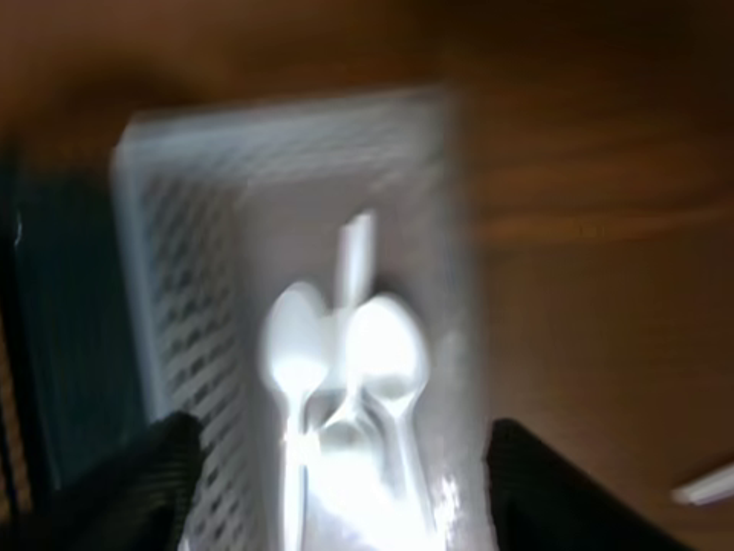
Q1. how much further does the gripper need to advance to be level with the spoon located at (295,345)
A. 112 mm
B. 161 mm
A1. B

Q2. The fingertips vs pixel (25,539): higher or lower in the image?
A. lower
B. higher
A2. B

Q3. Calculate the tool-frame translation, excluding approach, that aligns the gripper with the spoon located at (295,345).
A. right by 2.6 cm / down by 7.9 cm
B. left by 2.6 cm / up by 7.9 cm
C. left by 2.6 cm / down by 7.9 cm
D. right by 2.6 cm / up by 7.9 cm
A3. C

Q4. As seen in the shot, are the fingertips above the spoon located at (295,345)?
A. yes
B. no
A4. B

